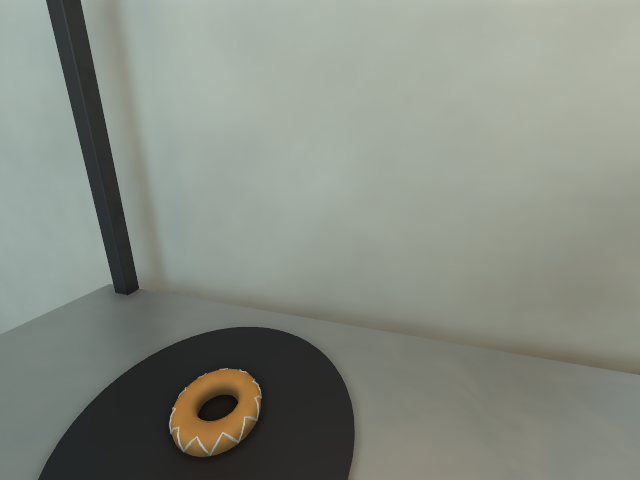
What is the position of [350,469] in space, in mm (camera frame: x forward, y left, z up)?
(163, -19, -145)

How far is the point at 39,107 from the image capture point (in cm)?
37.8

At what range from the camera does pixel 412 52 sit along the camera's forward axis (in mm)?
259

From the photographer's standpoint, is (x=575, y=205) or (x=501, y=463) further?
(x=575, y=205)

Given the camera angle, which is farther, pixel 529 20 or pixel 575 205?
pixel 575 205

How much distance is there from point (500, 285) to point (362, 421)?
0.759 ft

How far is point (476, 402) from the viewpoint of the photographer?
8.33 inches

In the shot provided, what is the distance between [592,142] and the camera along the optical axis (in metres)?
0.249

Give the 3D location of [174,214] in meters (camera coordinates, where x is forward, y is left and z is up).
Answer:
(0.382, 0.215, 0.038)

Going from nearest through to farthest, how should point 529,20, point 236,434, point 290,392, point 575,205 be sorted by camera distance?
point 236,434 → point 290,392 → point 529,20 → point 575,205

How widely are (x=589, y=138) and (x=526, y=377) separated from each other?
0.235 metres

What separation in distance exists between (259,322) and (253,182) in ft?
0.579

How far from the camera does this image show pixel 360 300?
35.5cm

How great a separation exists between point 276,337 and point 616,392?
311 mm

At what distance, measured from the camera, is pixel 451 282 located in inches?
12.59

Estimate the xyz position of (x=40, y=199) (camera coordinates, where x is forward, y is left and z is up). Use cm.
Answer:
(43.3, 46.9, 6.8)

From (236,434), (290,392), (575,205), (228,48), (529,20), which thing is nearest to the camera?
(236,434)

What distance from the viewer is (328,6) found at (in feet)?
0.865

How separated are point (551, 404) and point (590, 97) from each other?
27.6cm

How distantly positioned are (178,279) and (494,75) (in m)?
0.486

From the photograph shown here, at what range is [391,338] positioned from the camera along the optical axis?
11.12 inches

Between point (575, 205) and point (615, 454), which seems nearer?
point (615, 454)

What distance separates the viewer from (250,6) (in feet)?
0.916
